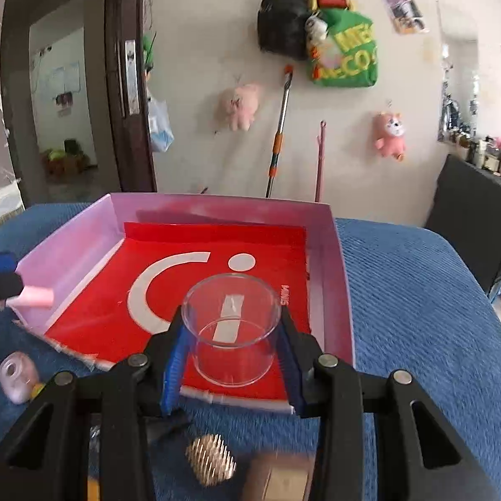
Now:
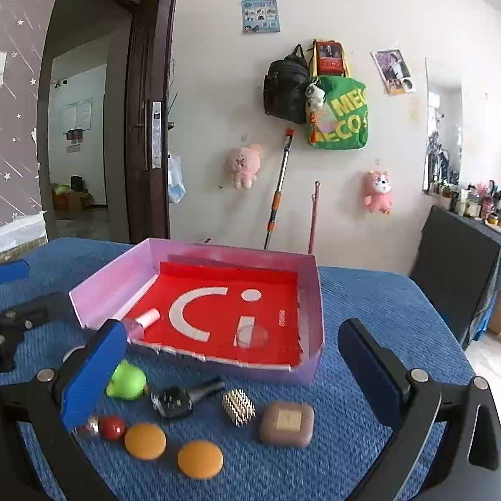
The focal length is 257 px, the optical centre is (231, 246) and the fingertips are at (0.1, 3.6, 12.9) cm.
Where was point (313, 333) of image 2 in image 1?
[331, 318]
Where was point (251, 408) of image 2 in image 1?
[228, 463]
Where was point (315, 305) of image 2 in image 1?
[334, 276]
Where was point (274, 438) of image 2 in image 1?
out of view
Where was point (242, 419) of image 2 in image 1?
[215, 480]
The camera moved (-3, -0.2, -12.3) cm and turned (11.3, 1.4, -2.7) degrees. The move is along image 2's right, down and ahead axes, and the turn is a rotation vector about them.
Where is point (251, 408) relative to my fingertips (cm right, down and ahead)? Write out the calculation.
Match in image 1: (228, 463)
Lens distortion: too large to triangulate
Estimated depth ≈ 20.5 cm
Right of the camera ≈ 1.9 cm
Down from the camera ≈ 15.0 cm
Offset = (right, down, depth) - fingertips = (1.9, 15.0, 20.5) - (0.1, 3.6, 12.9) = (1.8, 11.4, 7.6) cm
Is that point where the fingertips would close? no
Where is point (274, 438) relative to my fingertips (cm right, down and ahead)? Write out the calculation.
Match in image 1: out of view, so can't triangulate
Estimated depth ≈ 17.7 cm
Right of the camera ≈ 3.8 cm
Down from the camera ≈ 16.8 cm
Offset = (right, down, depth) - fingertips = (3.8, 16.8, 17.7) - (0.1, 3.6, 12.9) = (3.7, 13.2, 4.8) cm
Is that point where the fingertips would close? no
